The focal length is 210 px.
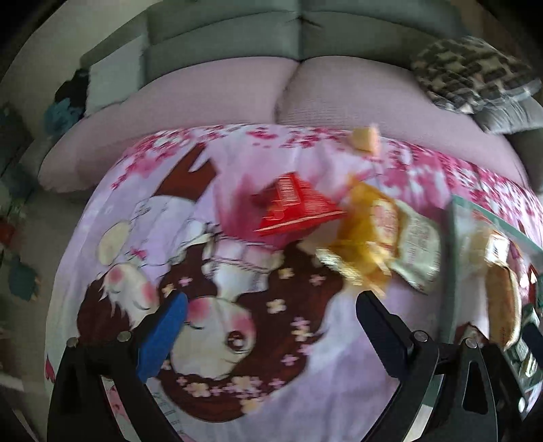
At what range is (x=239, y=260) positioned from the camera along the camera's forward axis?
20.0 centimetres

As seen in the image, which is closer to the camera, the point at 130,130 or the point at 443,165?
the point at 443,165

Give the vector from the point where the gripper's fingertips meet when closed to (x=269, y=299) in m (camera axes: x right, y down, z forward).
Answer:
(-0.001, 0.023, 0.049)

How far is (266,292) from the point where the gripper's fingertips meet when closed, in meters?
0.055

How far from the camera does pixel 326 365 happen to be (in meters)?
0.145

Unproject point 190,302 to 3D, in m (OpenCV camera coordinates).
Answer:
(-0.077, 0.066, 0.184)

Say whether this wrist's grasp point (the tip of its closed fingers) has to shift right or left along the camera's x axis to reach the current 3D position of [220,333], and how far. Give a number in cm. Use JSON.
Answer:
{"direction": "left", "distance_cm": 4.4}

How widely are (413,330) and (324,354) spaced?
8.7 cm

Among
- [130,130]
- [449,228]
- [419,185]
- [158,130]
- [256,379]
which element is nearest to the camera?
[256,379]

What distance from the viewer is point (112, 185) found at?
0.901 ft

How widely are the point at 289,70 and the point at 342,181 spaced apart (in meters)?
0.571

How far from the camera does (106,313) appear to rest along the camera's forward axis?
6.87 inches

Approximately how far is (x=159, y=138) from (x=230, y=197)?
237mm

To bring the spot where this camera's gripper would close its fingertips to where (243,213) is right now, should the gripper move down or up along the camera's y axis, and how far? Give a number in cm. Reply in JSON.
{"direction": "up", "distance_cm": 5.6}

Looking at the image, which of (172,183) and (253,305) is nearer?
(253,305)

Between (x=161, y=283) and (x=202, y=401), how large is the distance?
0.127 m

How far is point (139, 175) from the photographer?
273 mm

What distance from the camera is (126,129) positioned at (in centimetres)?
43.5

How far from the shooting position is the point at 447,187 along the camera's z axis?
211mm

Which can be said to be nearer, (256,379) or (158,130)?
(256,379)

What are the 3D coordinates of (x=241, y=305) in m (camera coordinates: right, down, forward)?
(-0.026, 0.064, 0.179)

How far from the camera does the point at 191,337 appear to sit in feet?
0.551

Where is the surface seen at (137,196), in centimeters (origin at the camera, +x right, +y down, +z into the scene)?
(-18.8, -5.3, 24.9)

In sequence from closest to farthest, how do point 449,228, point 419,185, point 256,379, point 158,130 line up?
point 256,379 < point 449,228 < point 419,185 < point 158,130

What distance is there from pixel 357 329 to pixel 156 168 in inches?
13.04

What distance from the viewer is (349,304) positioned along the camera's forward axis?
16.7 cm

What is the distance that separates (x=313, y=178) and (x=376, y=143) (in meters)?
0.116
